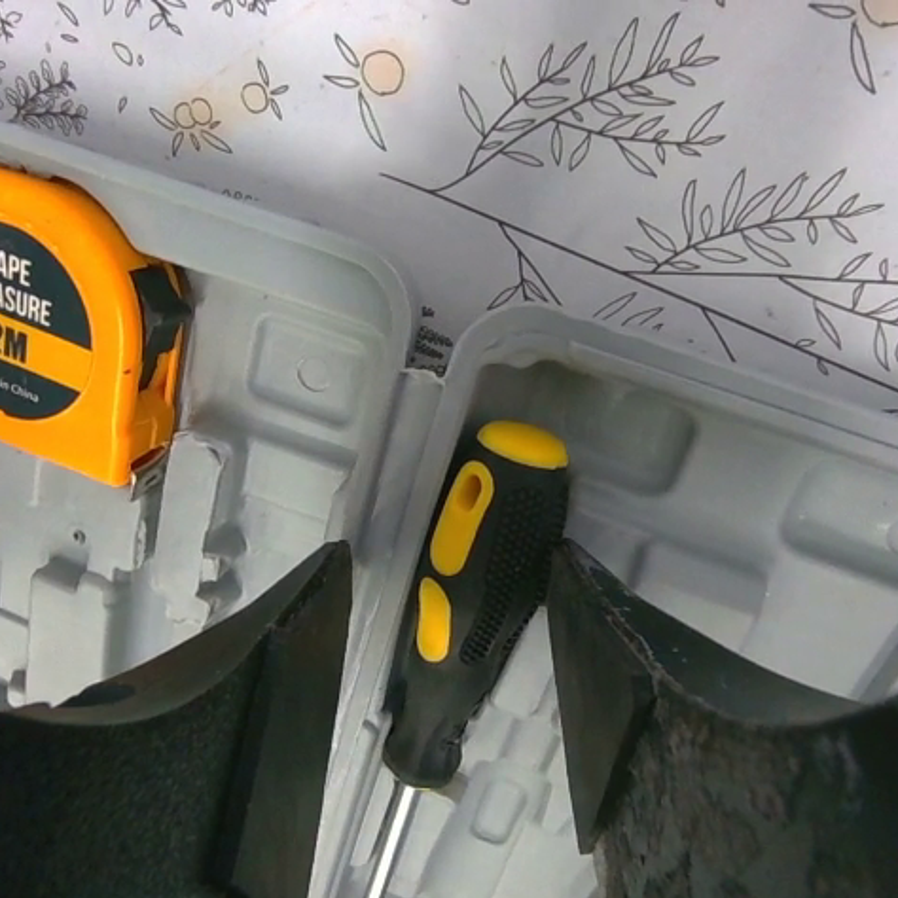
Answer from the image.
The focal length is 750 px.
<question>Which direction should the screwdriver near (x=476, y=592) be nudged, left or right, to bring it sideways toward the tape measure near (x=38, y=326) in the picture? Answer in JSON.</question>
<answer>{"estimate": "left"}</answer>
<question>Starting above the tape measure near (x=38, y=326), does the gripper need to move left in the image to reach the screwdriver near (x=476, y=592)? Answer in JSON.</question>
<answer>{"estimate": "no"}</answer>
<question>In OpenGL-style texture coordinates with v = 0 at the bottom of the image, which has the smaller v, the tape measure near (x=38, y=326) or the screwdriver near (x=476, y=592)? Answer in JSON.</question>
<answer>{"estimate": "the screwdriver"}</answer>
